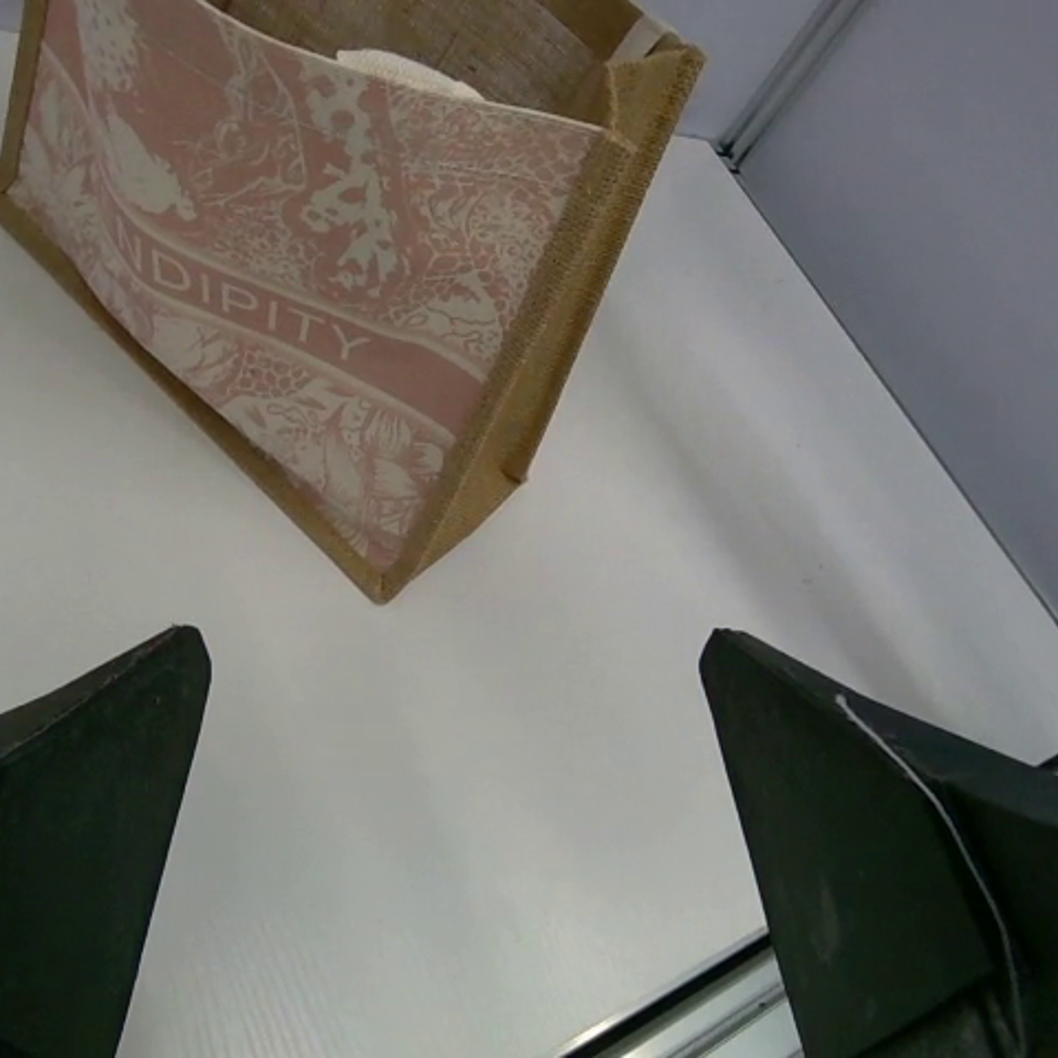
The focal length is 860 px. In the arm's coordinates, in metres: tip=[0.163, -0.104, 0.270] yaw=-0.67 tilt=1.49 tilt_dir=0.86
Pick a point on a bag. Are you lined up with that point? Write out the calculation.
Bag: at (358, 265)
Spot straight below the gripper: (205, 927)
Offset right in the picture ≈ -0.005 m (measured in the arm's xy plane; from this camera angle, the point appears right of the landing spot)
Offset up in the picture ≈ 0.227 m
Picture right, in the arm's axes = (cos(yaw), sin(yaw)) = (cos(-0.67), sin(-0.67)) = (0.784, -0.621)
Picture up, in the arm's axes = (-sin(yaw), cos(yaw)) = (0.621, 0.784)
Move = offset right × picture right + offset up × picture up = -0.005 × (0.784, -0.621) + 0.227 × (0.621, 0.784) = (0.137, 0.181) m
Target = tip + move = (0.163, -0.104) + (0.137, 0.181) = (0.300, 0.077) m
Length of the move = √(0.137² + 0.181²) = 0.227 m
Lined up (within 0.02 m)? 0.227 ≥ 0.02, so no
